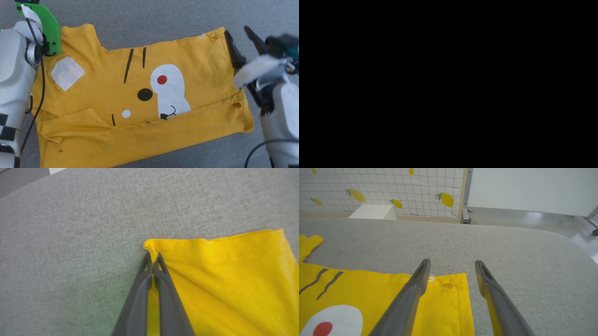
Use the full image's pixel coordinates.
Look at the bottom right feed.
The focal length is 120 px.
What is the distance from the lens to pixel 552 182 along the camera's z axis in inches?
31.48

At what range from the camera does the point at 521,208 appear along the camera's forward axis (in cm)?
96.6

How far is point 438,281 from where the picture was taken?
0.612ft

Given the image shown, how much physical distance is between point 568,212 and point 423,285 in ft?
4.747

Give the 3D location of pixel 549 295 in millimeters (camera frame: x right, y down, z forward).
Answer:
(170, 74, 188)

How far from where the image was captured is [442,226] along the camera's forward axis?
314 millimetres

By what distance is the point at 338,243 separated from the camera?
240 mm

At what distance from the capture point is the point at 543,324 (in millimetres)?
158

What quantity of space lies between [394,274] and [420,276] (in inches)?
5.12

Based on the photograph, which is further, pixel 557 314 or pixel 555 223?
pixel 555 223

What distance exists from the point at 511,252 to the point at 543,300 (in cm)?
10.6

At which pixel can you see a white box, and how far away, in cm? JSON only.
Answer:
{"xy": [371, 212], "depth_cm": 73.5}

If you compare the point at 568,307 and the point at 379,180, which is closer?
the point at 568,307

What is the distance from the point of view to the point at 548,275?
0.216 meters

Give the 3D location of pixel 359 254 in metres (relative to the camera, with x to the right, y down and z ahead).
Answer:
(-0.174, 0.005, 0.222)

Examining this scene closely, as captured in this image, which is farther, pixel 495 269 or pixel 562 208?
pixel 562 208

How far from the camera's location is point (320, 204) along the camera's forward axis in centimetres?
80.6

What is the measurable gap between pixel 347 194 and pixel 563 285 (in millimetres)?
1130
